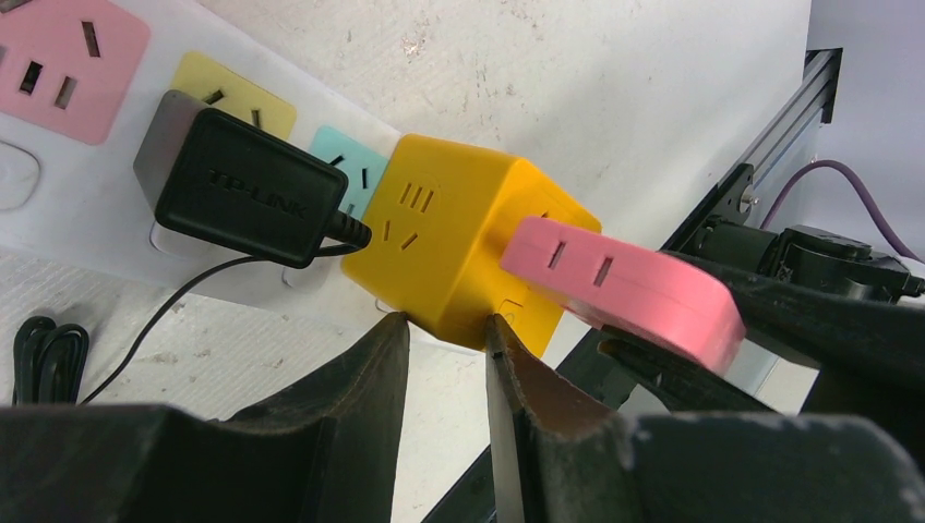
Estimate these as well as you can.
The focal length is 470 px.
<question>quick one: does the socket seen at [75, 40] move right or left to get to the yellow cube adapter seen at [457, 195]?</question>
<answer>Right.</answer>
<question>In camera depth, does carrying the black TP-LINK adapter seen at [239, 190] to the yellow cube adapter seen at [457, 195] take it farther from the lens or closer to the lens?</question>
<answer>Farther.</answer>
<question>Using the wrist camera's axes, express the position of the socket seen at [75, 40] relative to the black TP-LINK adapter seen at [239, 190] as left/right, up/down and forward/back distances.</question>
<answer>0.045 metres to the left, 0.037 metres up, 0.014 metres forward.</answer>
